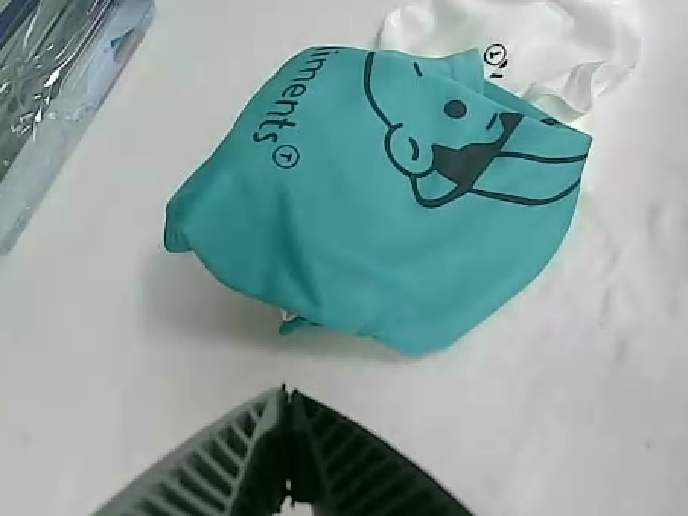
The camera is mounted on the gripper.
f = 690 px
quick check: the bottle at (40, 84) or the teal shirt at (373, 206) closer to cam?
teal shirt
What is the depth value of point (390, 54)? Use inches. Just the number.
13.4
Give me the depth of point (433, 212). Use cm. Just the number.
30.9
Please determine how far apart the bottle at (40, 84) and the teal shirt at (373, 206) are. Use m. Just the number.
0.278
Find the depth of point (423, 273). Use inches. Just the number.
12.1
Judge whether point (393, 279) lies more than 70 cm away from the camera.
no
